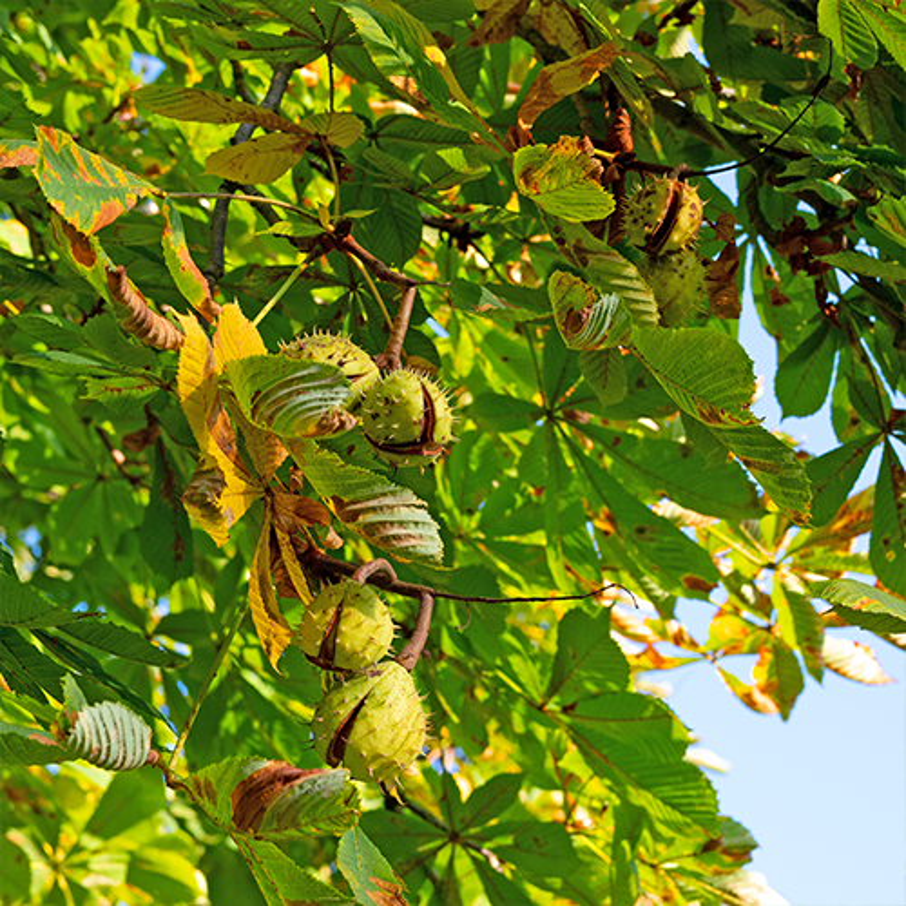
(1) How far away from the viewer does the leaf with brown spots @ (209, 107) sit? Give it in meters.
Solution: Approximately 0.707 m.
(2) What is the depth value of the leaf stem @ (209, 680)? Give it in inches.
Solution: Estimated at 23.8 in.
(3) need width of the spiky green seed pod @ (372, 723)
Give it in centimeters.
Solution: I'd put it at 5.5 cm.
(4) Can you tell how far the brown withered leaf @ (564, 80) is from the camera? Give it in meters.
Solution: Close to 0.663 m.
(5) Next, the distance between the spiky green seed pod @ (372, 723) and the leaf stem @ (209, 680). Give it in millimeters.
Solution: I'd say 81 mm.
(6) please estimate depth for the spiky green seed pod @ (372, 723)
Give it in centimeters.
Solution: Somewhere near 60.1 cm.
